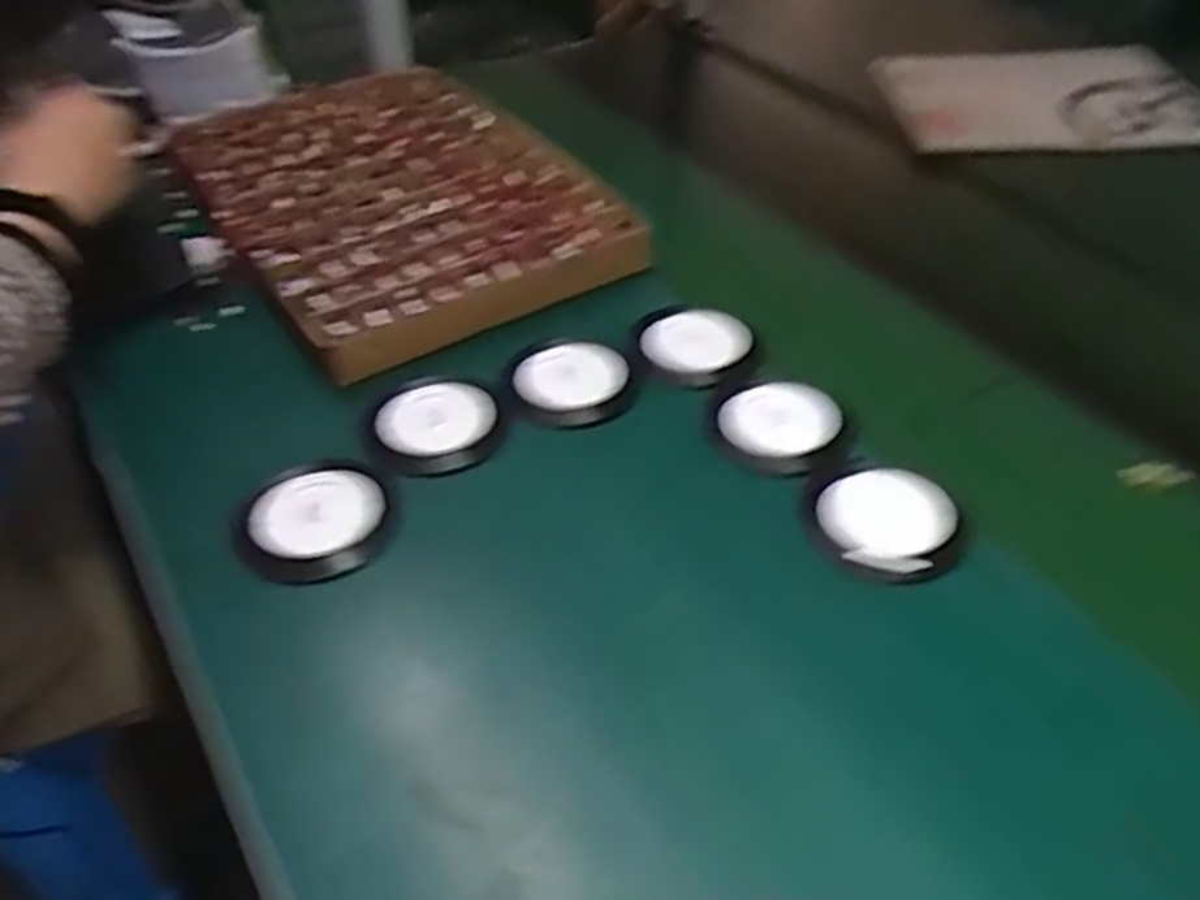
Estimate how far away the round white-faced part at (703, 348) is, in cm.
70.7
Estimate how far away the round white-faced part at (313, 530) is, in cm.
58.2
